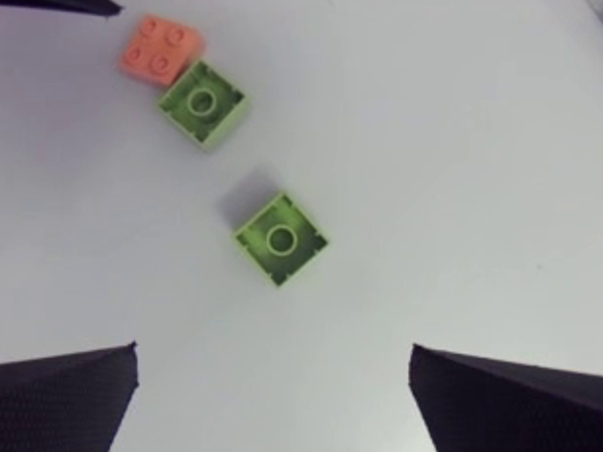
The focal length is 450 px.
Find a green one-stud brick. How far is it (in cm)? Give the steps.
Position in the image: (281, 238)
Endpoints: (257, 213), (303, 264)
Size in the image = √((303 - 257)² + (264 - 213)²) = 69 px
True size ≈ 3.1 cm
Distance from the camera = focal length × true size / size in the image = 450 × 3.1 / 69 = 20.2 cm
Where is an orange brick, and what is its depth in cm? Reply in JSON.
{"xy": [167, 46], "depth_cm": 19.7}
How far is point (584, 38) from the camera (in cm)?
21.0
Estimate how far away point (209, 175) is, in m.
0.217
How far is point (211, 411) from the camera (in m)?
0.218
